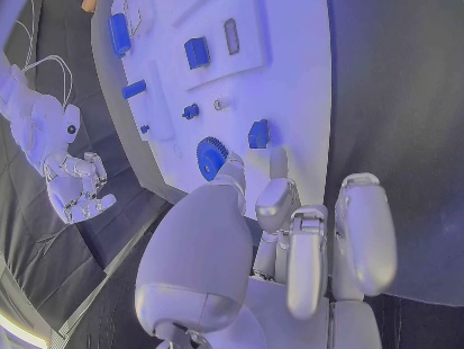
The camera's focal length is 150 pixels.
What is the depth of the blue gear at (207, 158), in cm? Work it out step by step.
Real span ~ 4.8 cm
Edge pixels: (199, 169), (220, 141)
Span in pixels = sqrt((220 - 199)**2 + (169 - 141)**2) = 35 px
Distance = focal length * real span / span in pixels = 150 * 4.8 / 35 = 20.6 cm
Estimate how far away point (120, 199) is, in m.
0.921
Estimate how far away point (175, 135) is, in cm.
23.9
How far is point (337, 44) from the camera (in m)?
0.078
